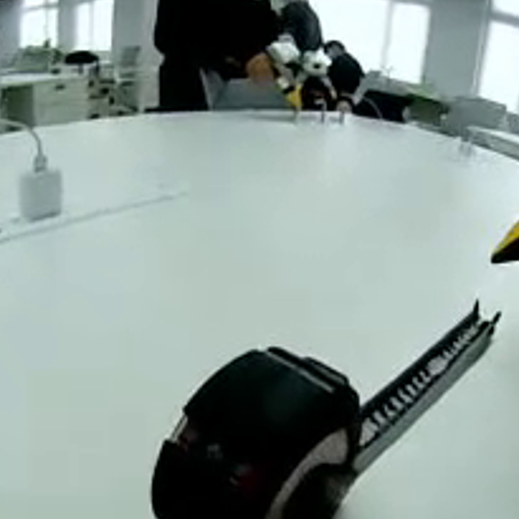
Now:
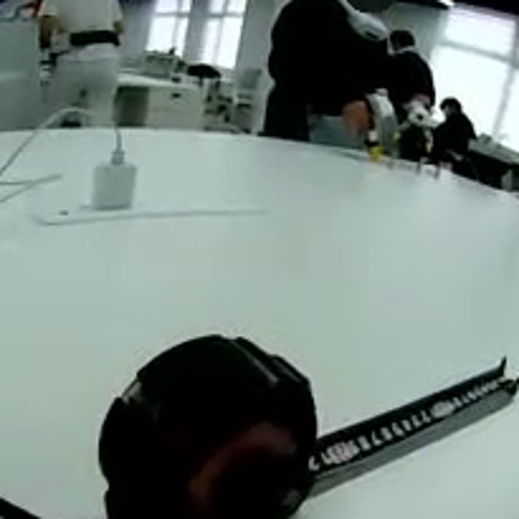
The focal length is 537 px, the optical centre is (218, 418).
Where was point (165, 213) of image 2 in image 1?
[96, 213]
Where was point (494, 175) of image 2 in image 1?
[395, 111]
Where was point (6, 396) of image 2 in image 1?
[3, 449]
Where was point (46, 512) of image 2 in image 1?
out of view
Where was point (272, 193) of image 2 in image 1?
[193, 170]
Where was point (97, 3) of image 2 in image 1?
out of view
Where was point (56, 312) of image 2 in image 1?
[24, 343]
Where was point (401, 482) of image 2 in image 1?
[420, 449]
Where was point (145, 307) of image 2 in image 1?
[113, 318]
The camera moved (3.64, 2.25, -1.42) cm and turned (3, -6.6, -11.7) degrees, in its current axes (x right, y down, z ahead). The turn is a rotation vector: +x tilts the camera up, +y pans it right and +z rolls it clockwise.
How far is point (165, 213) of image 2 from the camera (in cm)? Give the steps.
Match in image 1: (96, 213)
Lens distortion: too large to triangulate
Depth: about 57.7 cm
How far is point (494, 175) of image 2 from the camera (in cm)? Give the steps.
Match in image 1: (395, 111)
Lens distortion: too large to triangulate
Depth: about 188.4 cm
